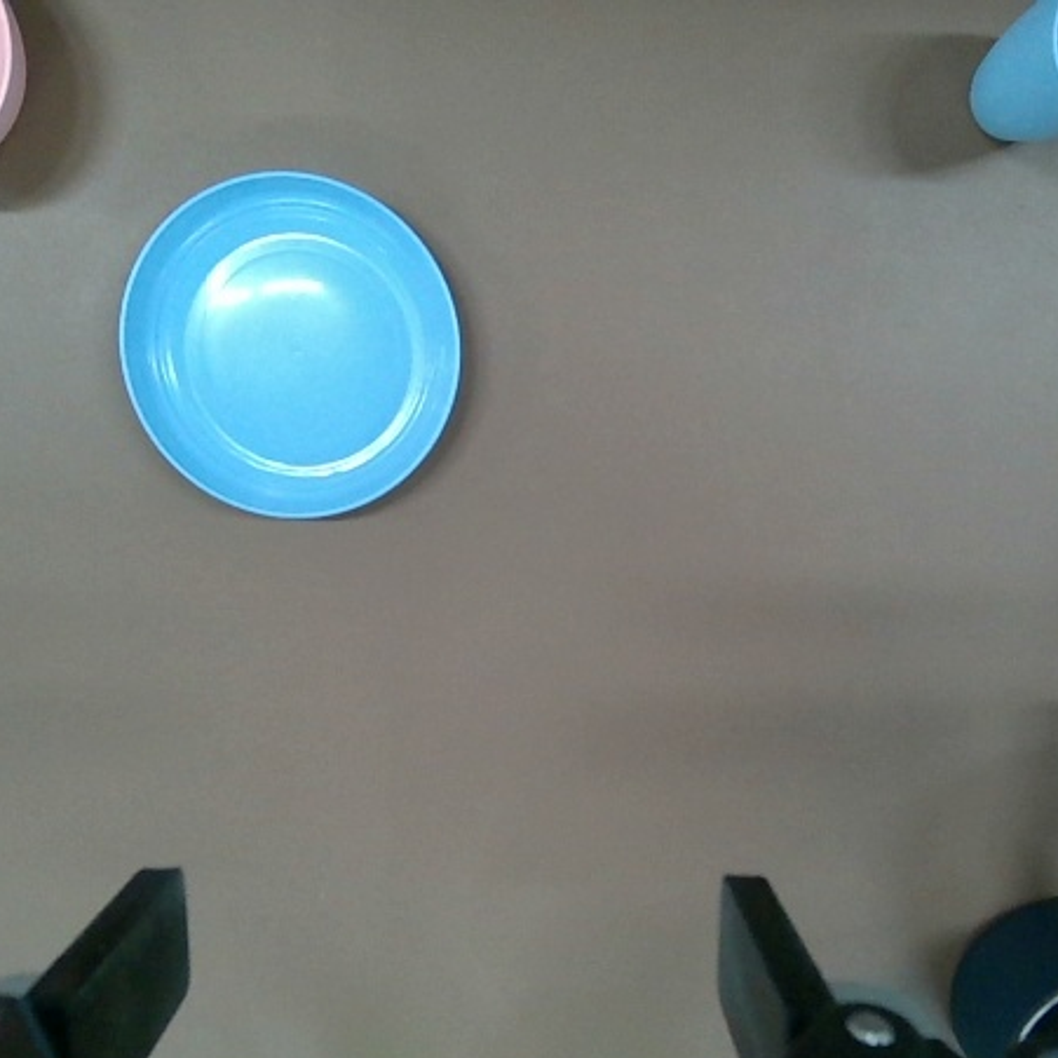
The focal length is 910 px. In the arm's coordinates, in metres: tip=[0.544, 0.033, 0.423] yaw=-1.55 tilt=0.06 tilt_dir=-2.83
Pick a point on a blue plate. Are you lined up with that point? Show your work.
Blue plate: pixel (289, 343)
Where the gripper would land: (486, 543)
Gap right in the image: about -0.116 m
Gap up in the image: about 0.124 m
Image right, in the arm's axes = (cos(yaw), sin(yaw)) = (cos(-1.55), sin(-1.55)) = (0.021, -1.000)
Image up, in the arm's axes = (-sin(yaw), cos(yaw)) = (1.000, 0.021)
Move = gap right * image right + gap up * image up = -0.116 * (0.021, -1.000) + 0.124 * (1.000, 0.021) = (0.122, 0.119) m
New position = tip + move = (0.544, 0.033) + (0.122, 0.119) = (0.666, 0.152) m
Distance to move = sqrt(0.122^2 + 0.119^2) = 0.170 m
Lined up (within 0.02 m)? 0.170 >= 0.02, so no
